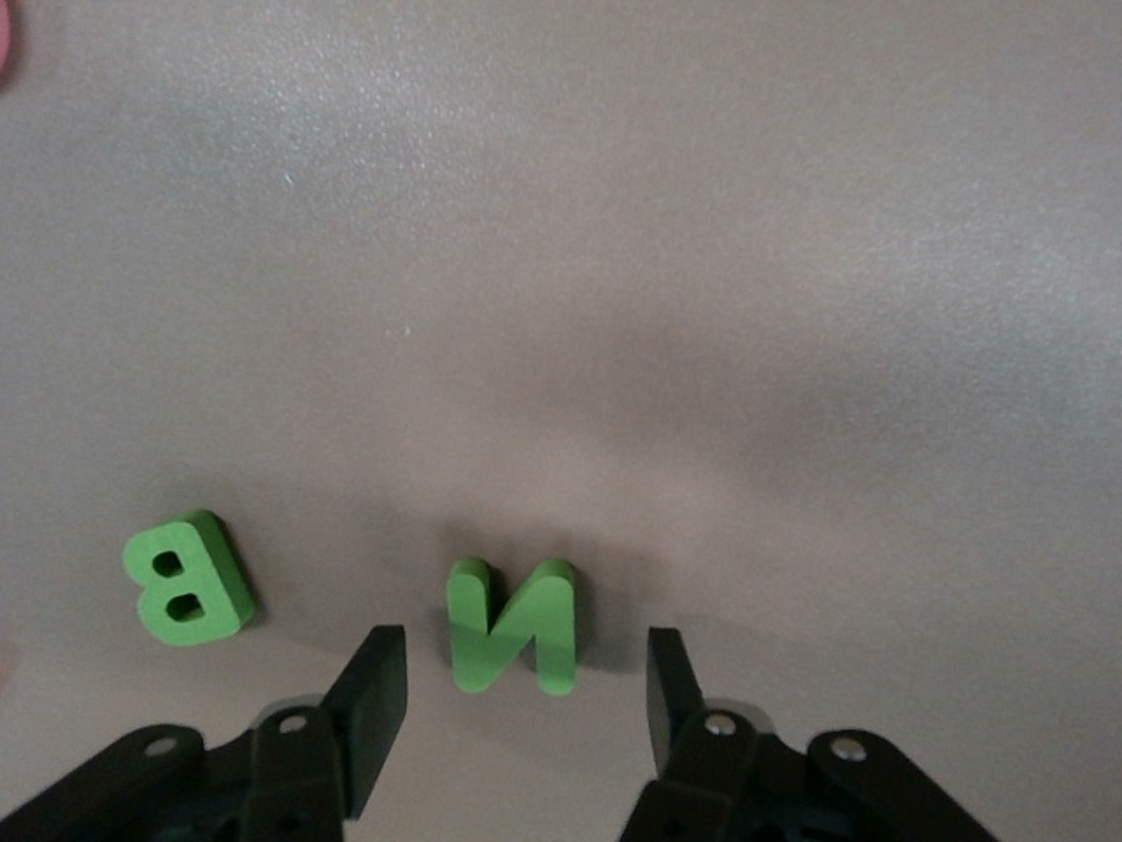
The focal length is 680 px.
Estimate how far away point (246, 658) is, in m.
0.177
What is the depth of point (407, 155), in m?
0.142
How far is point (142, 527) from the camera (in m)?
0.169
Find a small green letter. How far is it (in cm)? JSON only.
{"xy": [197, 600], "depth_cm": 17.1}
